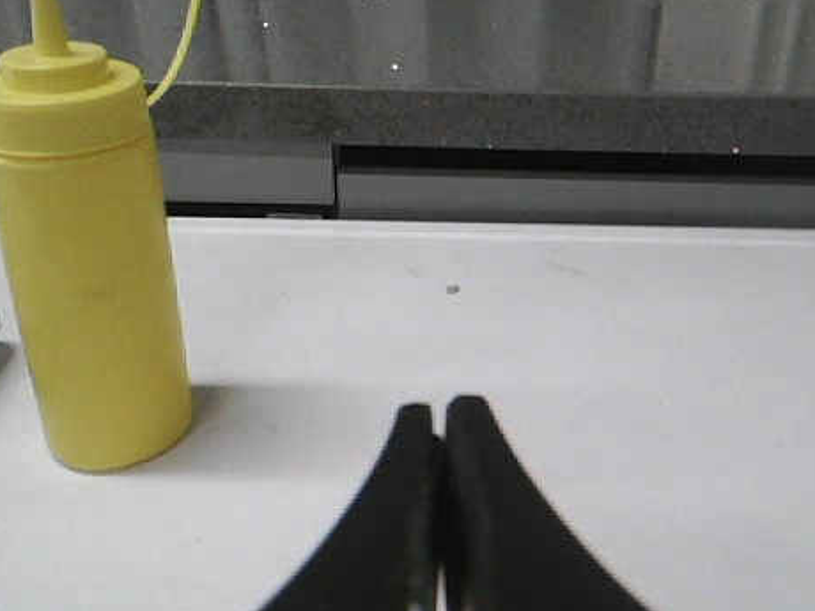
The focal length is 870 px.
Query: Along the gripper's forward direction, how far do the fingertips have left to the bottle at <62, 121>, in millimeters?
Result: The bottle at <62, 121>: 205 millimeters.
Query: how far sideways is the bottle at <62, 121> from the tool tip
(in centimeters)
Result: Probably 13.8 centimeters to the left.
